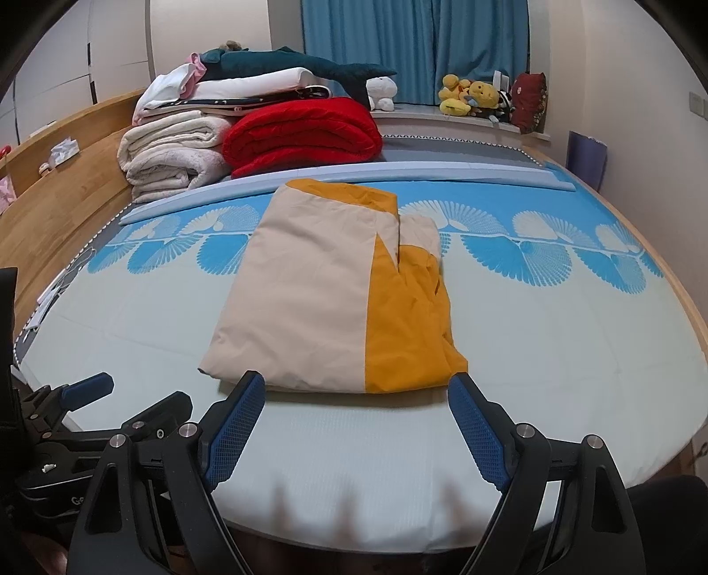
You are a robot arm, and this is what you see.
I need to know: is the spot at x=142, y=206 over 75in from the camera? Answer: No.
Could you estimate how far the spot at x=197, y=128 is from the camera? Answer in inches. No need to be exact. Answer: 30in.
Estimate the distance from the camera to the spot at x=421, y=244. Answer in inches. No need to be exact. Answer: 17in.
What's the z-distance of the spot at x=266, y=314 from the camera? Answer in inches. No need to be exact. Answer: 13in.
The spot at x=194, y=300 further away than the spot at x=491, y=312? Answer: Yes.
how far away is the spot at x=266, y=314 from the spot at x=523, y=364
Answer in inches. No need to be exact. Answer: 14in.
